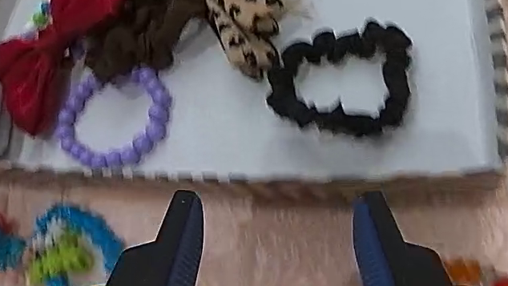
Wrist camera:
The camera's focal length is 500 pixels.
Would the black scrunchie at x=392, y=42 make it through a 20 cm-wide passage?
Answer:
Yes.
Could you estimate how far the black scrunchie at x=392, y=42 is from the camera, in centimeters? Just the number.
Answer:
21.8
